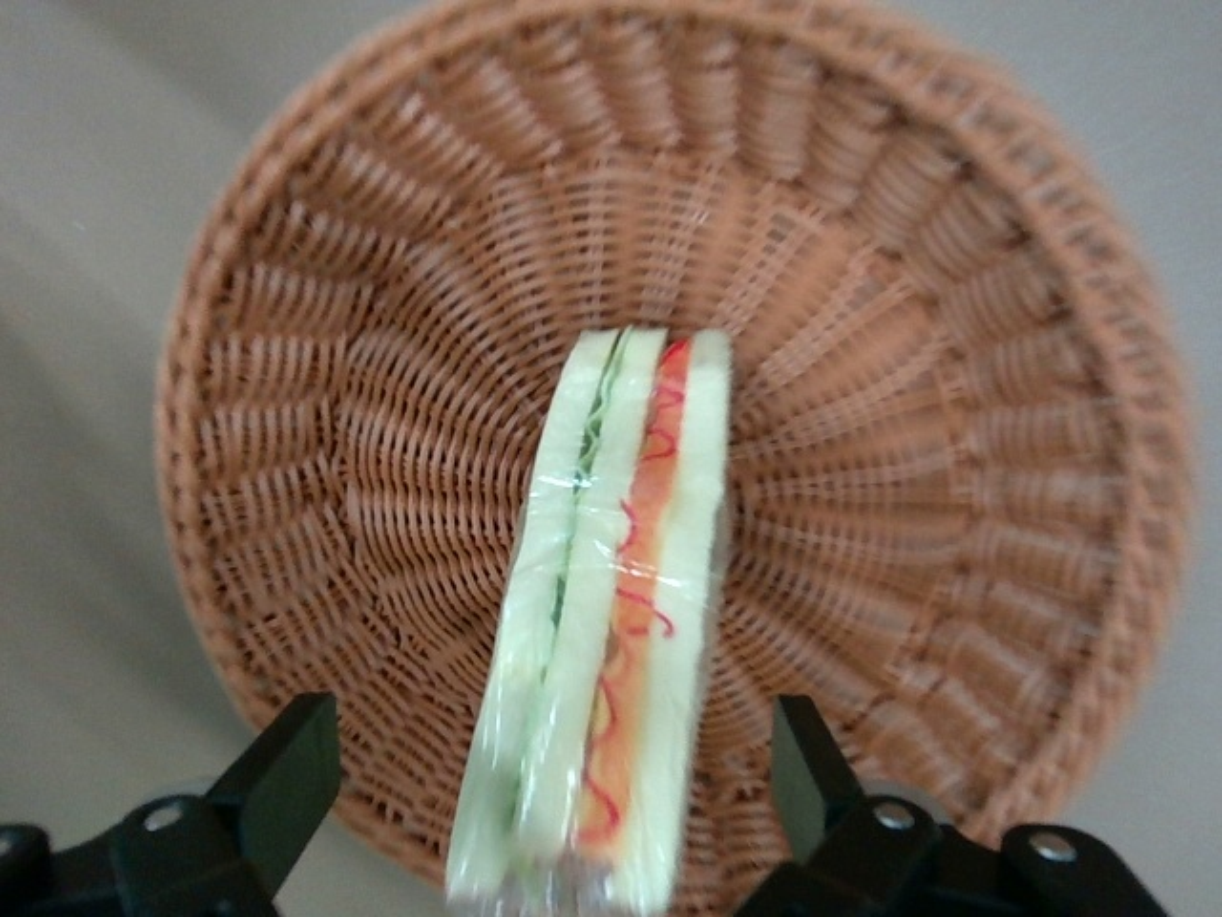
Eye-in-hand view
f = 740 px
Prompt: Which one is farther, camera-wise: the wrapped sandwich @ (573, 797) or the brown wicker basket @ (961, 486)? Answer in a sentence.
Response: The brown wicker basket is the farther one.

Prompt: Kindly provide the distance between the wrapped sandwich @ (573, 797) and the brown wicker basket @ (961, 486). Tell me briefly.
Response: About 15.3 cm, straight-line.

